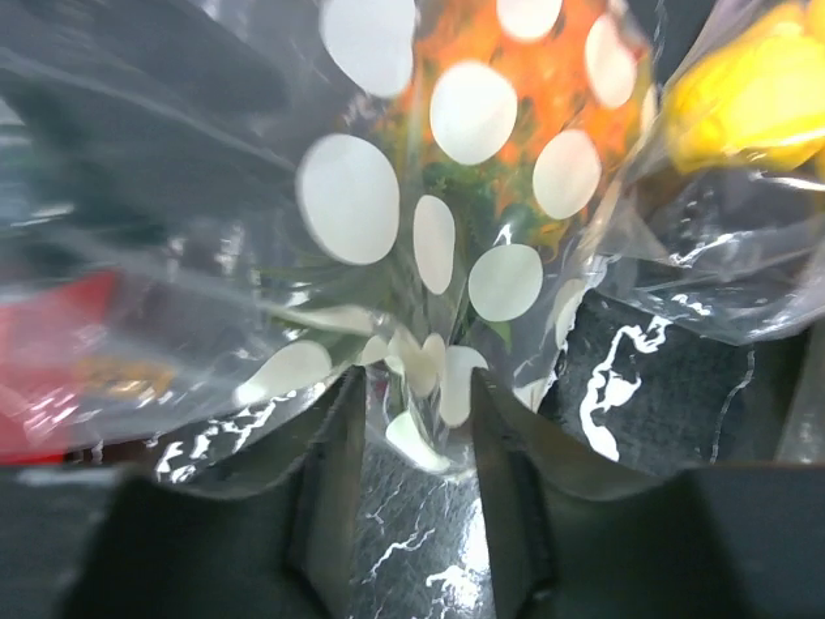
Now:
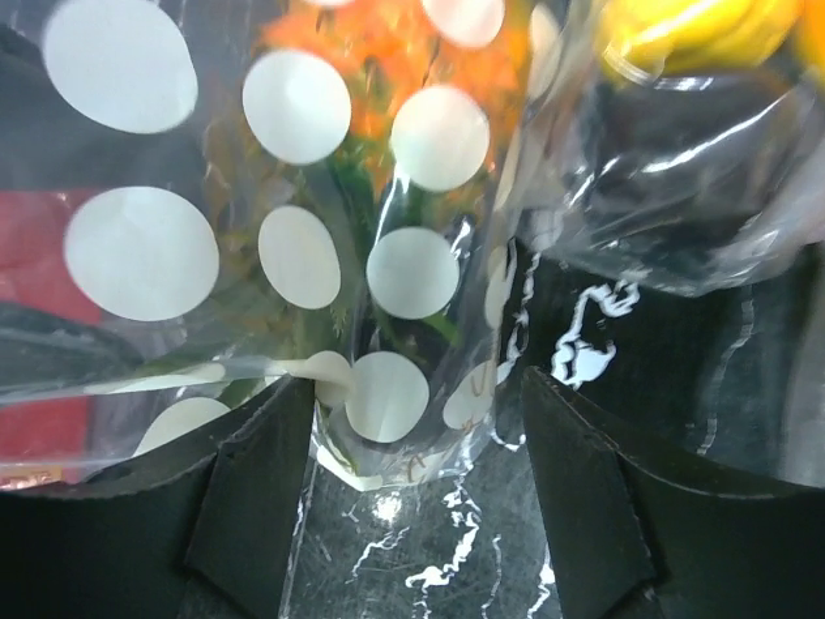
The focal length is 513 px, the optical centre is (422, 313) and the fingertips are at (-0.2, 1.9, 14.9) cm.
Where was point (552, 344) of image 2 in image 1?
[589, 371]
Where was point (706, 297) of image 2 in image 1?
[719, 344]
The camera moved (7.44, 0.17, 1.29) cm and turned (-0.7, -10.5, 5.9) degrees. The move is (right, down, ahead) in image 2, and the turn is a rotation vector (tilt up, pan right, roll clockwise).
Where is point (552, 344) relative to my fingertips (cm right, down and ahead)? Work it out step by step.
Same point in image 1: (589, 371)
Lens distortion: small
Without the rotation = (589, 371) rotated by (0.7, 10.5, -5.9) degrees = (706, 345)
Shift in x = 706 - 552 = 154 px
Pixels from centre = 706 - 422 = 284 px
Depth = (focal length × move right - pixels from centre × move ahead) / shift = (513 × 7.44 - 284 × 1.29) / 154 = (3816.72 - 366.36) / 154 = 3450.36 / 154 = 22.4 cm
Right of the camera = (x - centre x) × depth / focal length = (552 - 422) × 22.4 / 513 = 5.7 cm
Down from the camera = (y - centre y) × depth / focal length = (344 - 313) × 22.4 / 513 = 1.4 cm
From the fingertips = (right, down, depth) - fingertips = (5.7, 1.4, 22.4) - (-0.2, 1.9, 14.9) = (5.9, -0.5, 7.5) cm
Between the fingers? no
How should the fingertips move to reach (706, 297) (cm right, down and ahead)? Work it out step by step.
Same point in image 1: (719, 344)
Lens distortion: small
Without the rotation = (719, 344) rotated by (0.7, 10.5, -5.9) degrees = (863, 301)
Shift in x = 863 - 706 = 157 px
Pixels from centre = 863 - 422 = 441 px
Depth = (focal length × move right - pixels from centre × move ahead) / shift = (513 × 7.44 - 441 × 1.29) / 157 = (3816.72 - 568.89) / 157 = 3247.83 / 157 = 20.7 cm
Right of the camera ≈ 11.6 cm
Down from the camera ≈ -0.7 cm
From the fingertips = (right, down, depth) - fingertips = (11.6, -0.7, 20.7) - (-0.2, 1.9, 14.9) = (11.8, -2.6, 5.8) cm
Between the fingers? no
